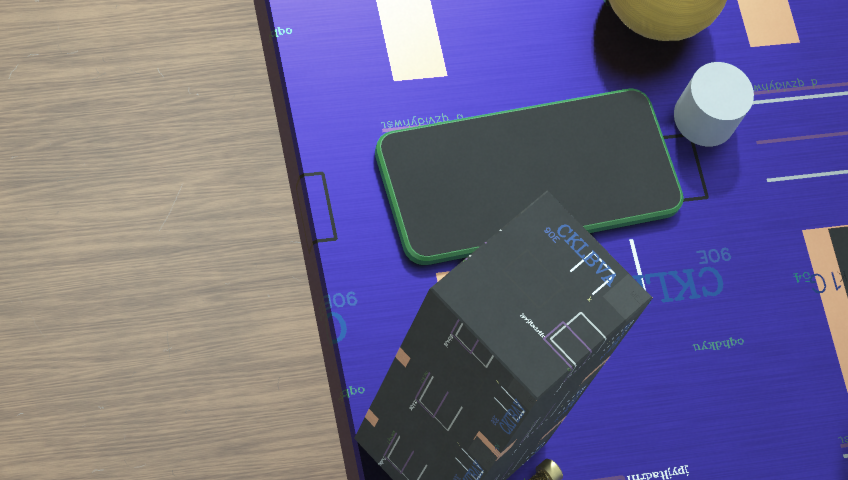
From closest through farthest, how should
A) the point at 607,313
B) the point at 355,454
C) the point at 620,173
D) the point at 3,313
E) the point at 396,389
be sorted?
the point at 607,313, the point at 396,389, the point at 355,454, the point at 620,173, the point at 3,313

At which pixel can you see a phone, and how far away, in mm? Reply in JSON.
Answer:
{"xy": [522, 160], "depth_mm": 1182}

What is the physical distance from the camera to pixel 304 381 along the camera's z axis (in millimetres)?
1962

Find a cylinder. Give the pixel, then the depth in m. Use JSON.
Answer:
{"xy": [713, 104], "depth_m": 1.190}

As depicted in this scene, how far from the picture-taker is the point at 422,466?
107.1 centimetres

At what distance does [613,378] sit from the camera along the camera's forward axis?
1153 mm

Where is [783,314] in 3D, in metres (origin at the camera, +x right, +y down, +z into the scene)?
(0.180, 0.037, 1.184)

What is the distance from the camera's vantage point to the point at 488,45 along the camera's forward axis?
1214 mm

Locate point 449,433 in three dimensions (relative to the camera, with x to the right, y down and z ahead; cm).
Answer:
(1.1, 8.4, 102.4)

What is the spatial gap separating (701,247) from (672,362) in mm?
66

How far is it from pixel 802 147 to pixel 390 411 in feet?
0.970

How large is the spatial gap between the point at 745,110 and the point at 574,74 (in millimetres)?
90

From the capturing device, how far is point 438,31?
121.2 centimetres

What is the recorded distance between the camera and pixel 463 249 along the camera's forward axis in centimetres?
115.6

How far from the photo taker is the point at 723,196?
120.5cm

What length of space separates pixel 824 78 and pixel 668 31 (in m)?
0.099

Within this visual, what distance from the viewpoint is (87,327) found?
1.945 m

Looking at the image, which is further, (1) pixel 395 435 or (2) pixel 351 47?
(2) pixel 351 47

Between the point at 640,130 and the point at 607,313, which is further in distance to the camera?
the point at 640,130
